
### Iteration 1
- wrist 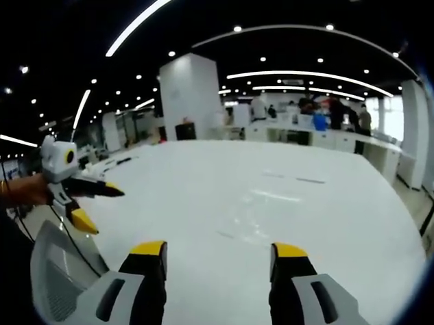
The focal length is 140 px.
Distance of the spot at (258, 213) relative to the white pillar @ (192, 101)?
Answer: roughly 2.661 m
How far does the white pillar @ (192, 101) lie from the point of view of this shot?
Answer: roughly 2.602 m

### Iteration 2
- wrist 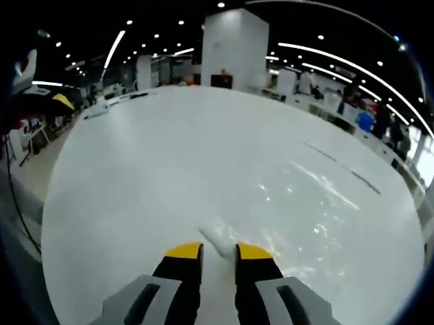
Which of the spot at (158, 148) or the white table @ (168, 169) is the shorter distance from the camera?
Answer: the white table @ (168, 169)
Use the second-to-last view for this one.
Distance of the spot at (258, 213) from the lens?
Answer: roughly 0.348 m
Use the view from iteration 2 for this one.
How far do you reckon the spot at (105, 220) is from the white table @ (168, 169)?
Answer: roughly 0.120 m
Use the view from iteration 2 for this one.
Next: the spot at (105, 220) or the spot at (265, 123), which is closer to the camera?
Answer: the spot at (105, 220)
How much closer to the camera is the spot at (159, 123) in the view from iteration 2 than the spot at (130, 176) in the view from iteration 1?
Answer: 0.304 m
